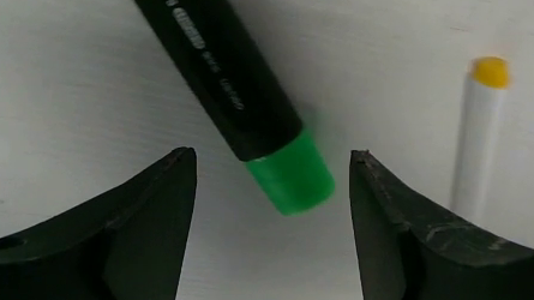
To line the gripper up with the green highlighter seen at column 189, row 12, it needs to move 2.4 centimetres to the left.
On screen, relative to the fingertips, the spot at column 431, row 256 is lower.
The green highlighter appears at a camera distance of 14.1 centimetres.
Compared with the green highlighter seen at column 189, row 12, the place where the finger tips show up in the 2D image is lower.
